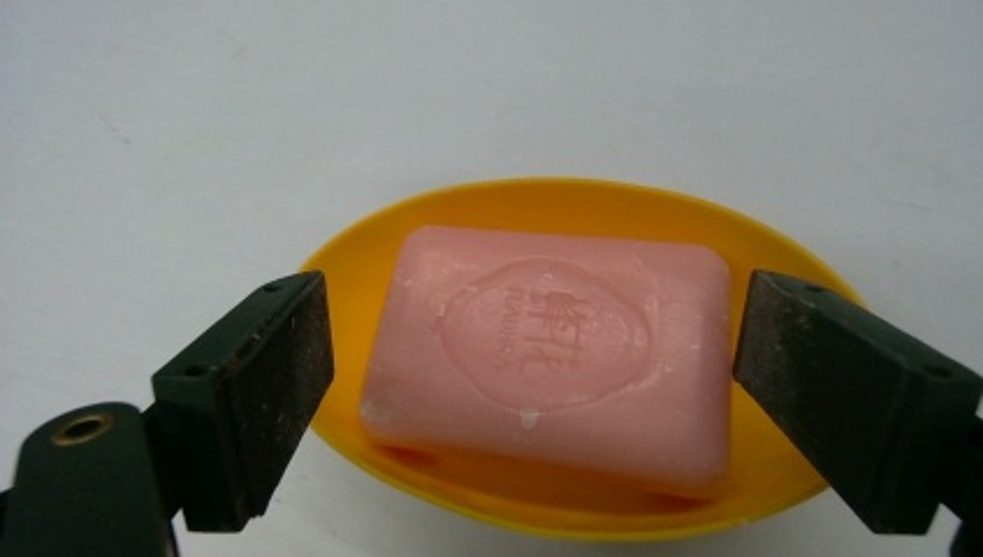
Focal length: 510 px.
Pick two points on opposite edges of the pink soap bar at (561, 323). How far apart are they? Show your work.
True span: about 4.2 cm
Edges: (539, 457), (576, 238)
Span in the image = sqrt((576 - 539)^2 + (457 - 238)^2) = 222 px
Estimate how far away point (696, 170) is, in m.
0.18
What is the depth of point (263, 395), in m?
0.07
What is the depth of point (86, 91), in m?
0.27
